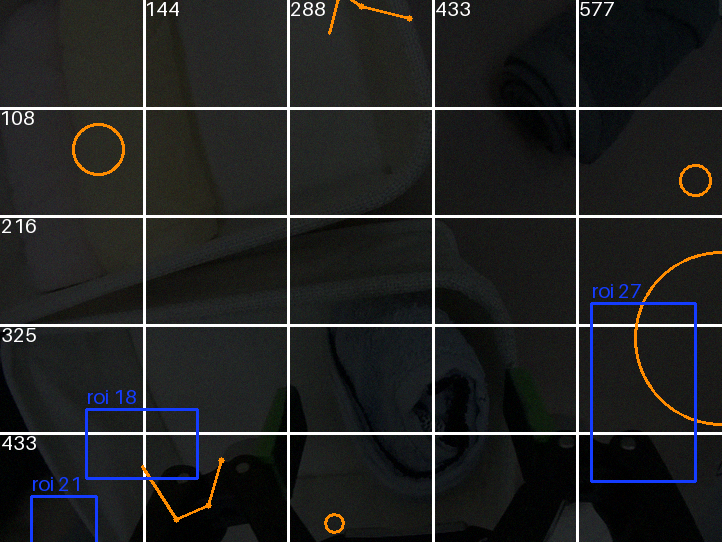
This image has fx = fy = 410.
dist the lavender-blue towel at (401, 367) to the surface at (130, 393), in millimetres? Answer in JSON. {"estimate_mm": 277}
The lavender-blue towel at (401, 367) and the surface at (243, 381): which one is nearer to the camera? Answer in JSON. {"estimate": "lavender-blue towel at (401, 367)"}
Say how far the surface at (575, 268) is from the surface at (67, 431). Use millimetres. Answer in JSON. {"estimate_mm": 387}
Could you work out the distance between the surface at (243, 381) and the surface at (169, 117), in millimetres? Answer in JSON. {"estimate_mm": 205}
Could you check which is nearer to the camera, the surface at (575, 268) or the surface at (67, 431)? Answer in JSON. {"estimate": "surface at (67, 431)"}
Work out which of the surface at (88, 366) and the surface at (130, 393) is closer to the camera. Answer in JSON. {"estimate": "surface at (88, 366)"}
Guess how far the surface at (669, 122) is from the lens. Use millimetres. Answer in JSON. {"estimate_mm": 244}
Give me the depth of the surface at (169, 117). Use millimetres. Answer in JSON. {"estimate_mm": 220}
